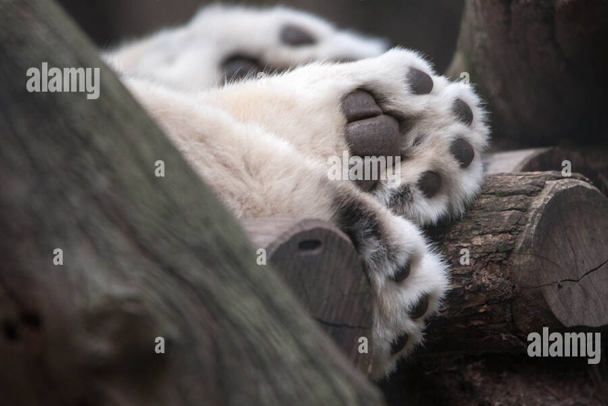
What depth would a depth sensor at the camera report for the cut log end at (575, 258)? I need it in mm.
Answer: 888
